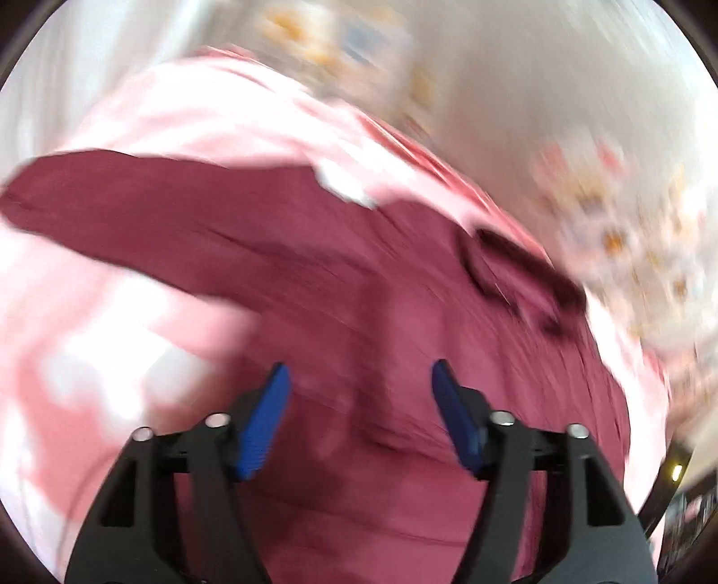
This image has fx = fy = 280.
Prompt: When you look at this picture and think about how far things are from the camera, which would you say is nearer, the spot at pixel (289,188) or the spot at pixel (479,267)?
Response: spot at pixel (289,188)

Prompt: When you look at this picture and think about how far things are from the camera, which would you say is nearer, the spot at pixel (395,502) or the spot at pixel (591,265)?
Response: spot at pixel (395,502)

Prompt: When you look at this picture and think about how far things are from the camera, which would you say is nearer, the spot at pixel (485,336) or the spot at pixel (414,480)?
Response: spot at pixel (414,480)

Prompt: How far back from the lens is the spot at pixel (207,257)? Answer in centimetres.
Response: 18.1

Prompt: What is the direct line distance between the spot at pixel (591,265) and the spot at pixel (414,480)? Answer in centimetres.
Response: 59.9

Prompt: Measure the spot at pixel (479,267) to the spot at pixel (207,257), straight line. Answer in centimetres.
Response: 27.9

